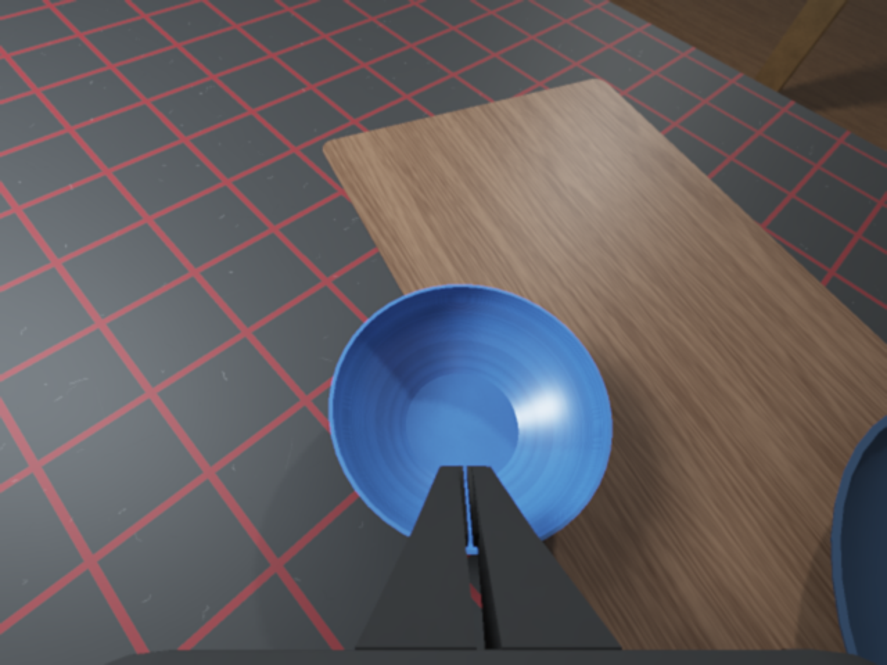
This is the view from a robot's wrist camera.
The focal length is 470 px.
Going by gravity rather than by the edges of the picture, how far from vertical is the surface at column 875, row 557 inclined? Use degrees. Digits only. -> 69
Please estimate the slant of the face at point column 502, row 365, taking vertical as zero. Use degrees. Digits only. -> 56
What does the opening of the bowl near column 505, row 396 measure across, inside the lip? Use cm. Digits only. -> 11.1
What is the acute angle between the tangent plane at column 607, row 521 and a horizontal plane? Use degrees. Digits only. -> 0
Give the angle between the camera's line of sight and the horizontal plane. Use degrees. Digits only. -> 59
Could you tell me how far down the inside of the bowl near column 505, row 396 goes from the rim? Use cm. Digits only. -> 3.1
